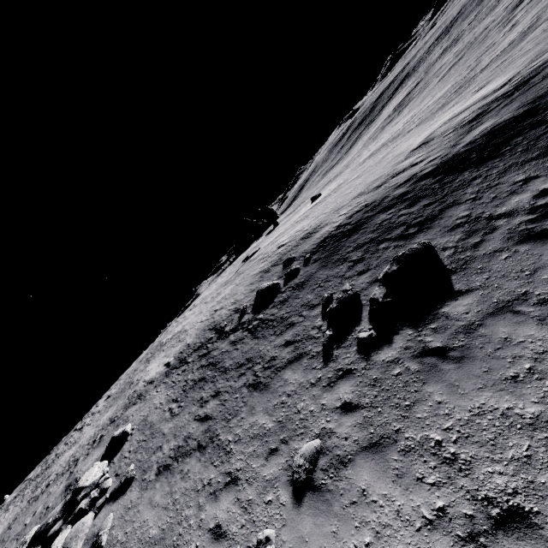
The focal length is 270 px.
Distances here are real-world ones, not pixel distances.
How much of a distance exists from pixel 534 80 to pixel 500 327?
48.3 ft

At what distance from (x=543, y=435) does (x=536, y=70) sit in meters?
18.1

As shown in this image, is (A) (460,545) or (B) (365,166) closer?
(A) (460,545)

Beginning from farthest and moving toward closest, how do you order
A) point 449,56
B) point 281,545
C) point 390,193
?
1. point 449,56
2. point 390,193
3. point 281,545

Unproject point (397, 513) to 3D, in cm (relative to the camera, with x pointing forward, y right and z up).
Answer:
(463, 209, -404)

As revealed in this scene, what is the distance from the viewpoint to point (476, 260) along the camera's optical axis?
769 cm

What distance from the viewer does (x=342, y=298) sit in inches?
401

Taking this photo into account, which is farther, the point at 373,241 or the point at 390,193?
the point at 390,193

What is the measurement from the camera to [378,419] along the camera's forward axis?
6113 millimetres

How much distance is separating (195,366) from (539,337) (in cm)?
1402

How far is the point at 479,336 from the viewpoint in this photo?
605 centimetres

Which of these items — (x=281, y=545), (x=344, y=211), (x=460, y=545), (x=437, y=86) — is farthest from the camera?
(x=437, y=86)

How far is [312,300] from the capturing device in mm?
12188

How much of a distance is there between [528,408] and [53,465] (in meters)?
28.6

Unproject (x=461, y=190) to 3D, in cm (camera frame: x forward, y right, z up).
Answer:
(1080, 738, 329)

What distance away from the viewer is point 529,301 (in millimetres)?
5906

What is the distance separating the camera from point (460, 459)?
4.66 meters

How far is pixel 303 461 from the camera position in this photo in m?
6.38

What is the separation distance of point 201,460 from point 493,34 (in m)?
42.8

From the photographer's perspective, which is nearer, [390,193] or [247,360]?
[247,360]

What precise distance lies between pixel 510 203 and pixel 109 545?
15.9 metres

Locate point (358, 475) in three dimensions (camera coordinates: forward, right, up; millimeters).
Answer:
(5484, 1688, -4036)

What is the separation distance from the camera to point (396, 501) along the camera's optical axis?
477cm
